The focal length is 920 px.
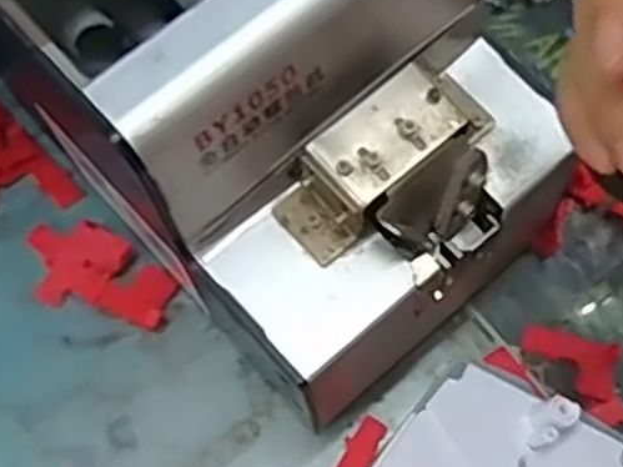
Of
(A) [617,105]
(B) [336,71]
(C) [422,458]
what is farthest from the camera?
(B) [336,71]

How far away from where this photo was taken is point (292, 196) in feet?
0.955

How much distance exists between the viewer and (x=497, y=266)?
36.2 cm

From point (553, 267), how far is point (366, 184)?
12.6cm

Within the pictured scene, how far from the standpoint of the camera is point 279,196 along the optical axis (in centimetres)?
29.2

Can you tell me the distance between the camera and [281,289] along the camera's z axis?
0.930 ft

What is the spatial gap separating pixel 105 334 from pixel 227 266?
100 mm

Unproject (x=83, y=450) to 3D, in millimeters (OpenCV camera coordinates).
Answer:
(-85, 81, 346)

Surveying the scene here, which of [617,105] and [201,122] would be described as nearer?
[617,105]

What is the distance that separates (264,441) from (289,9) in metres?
0.169

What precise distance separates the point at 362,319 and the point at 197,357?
0.101m

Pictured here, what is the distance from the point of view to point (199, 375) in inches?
13.99

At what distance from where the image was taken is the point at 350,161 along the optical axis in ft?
0.880

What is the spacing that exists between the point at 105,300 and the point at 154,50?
0.480ft

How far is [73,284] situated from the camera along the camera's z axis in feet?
1.172

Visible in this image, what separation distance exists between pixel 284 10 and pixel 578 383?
0.186 m

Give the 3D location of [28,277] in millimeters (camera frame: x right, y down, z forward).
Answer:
(-111, 18, 375)

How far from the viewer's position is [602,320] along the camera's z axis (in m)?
0.352

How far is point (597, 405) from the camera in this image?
1.112 ft

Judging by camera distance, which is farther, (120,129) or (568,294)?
(568,294)

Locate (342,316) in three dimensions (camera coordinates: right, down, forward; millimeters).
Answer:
(10, 25, 279)

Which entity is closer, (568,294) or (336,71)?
(336,71)

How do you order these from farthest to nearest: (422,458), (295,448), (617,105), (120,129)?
(295,448) > (422,458) > (120,129) > (617,105)
